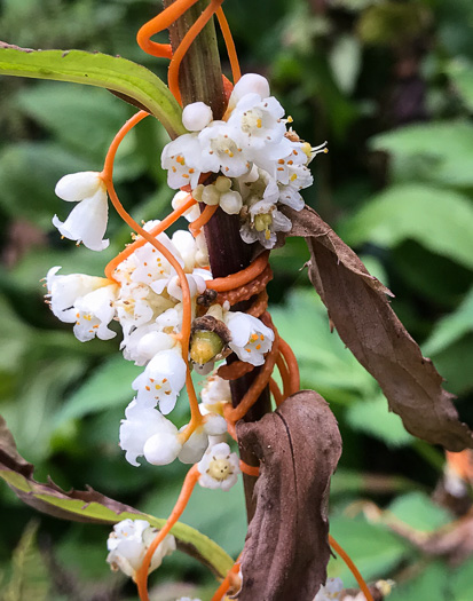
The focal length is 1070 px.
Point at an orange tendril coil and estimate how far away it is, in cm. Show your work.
Pixel: (165, 253)
Endpoints: (117, 134), (199, 422)
Size in pixels = √((199 - 117)² + (422 - 134)²) = 299 px
Physical size ≈ 2.2 cm
Distance from the camera = focal length · physical size / size in pixels = 1070 · 2.2 / 299 = 7.9 cm
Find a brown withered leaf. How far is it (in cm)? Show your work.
Pixel: (290, 498)
Endpoints: (278, 599), (301, 390)
Size in pixels = √((301 - 278)² + (599 - 390)²) = 210 px
Physical size ≈ 1.5 cm
Distance from the camera = focal length · physical size / size in pixels = 1070 · 1.5 / 210 = 7.6 cm
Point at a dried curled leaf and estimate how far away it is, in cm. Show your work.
Pixel: (378, 335)
Endpoints: (291, 210), (456, 450)
Size in pixels = √((456 - 291)² + (450 - 210)²) = 291 px
Physical size ≈ 2.2 cm
Distance from the camera = focal length · physical size / size in pixels = 1070 · 2.2 / 291 = 8.1 cm
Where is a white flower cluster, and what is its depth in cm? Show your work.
Pixel: (156, 341)
Endpoints: (126, 259), (222, 485)
Size in pixels = √((222 - 126)² + (485 - 259)²) = 246 px
Physical size ≈ 1.8 cm
Distance from the camera = focal length · physical size / size in pixels = 1070 · 1.8 / 246 = 7.8 cm
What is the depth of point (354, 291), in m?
0.081
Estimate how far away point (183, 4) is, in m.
0.071
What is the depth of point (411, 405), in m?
0.087
